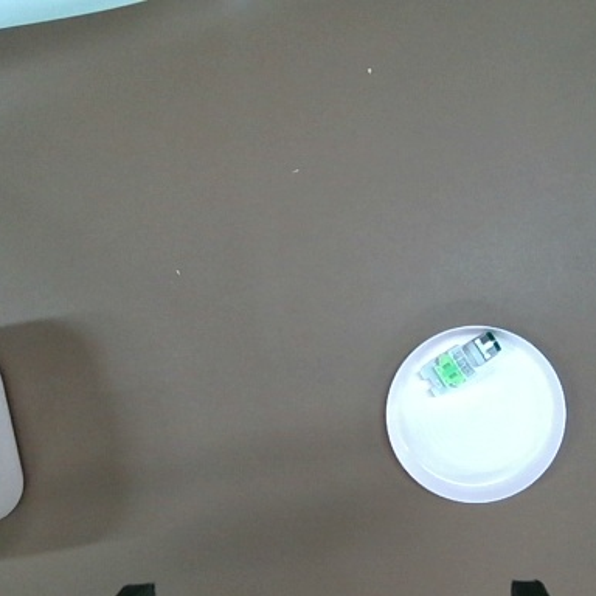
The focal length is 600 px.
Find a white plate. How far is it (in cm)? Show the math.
Position in the image: (475, 443)
Edge pixels: (387, 414), (565, 414)
Apparent size = 565 - 387 = 178 px
True size ≈ 18.4 cm
Depth = focal length * true size / apparent size = 600 * 18.4 / 178 = 62.0 cm
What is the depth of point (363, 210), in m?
0.633
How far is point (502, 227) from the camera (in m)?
0.624
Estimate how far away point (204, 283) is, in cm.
64.9
